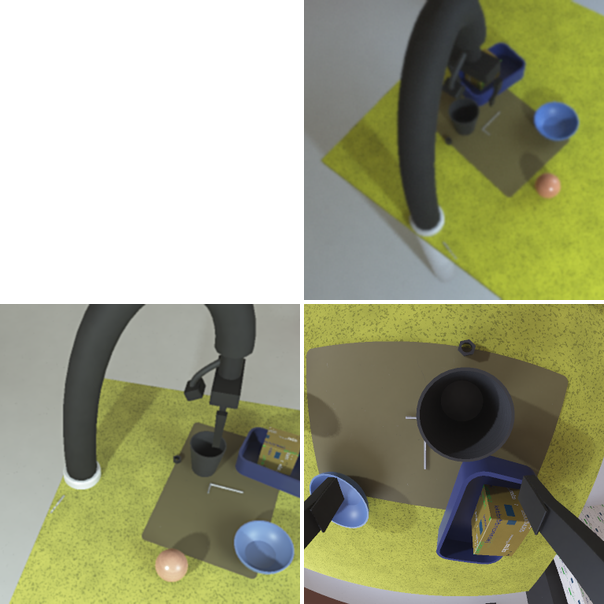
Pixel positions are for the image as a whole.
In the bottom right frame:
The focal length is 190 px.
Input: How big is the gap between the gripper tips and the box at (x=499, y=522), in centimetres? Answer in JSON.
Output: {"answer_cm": 16.6}
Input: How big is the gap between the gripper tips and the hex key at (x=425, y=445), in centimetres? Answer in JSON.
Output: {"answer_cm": 17.3}
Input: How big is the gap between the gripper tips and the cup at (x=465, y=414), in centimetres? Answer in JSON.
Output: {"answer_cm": 16.7}
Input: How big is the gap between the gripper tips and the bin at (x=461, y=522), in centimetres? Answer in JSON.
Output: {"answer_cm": 26.3}
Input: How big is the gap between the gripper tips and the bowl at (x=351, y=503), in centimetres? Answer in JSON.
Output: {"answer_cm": 29.8}
